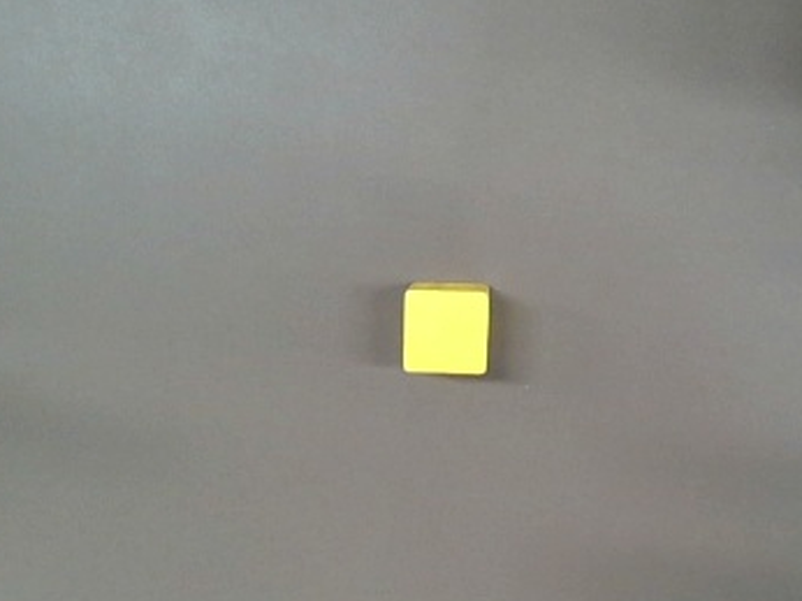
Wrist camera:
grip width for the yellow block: 53 mm
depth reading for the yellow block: 530 mm
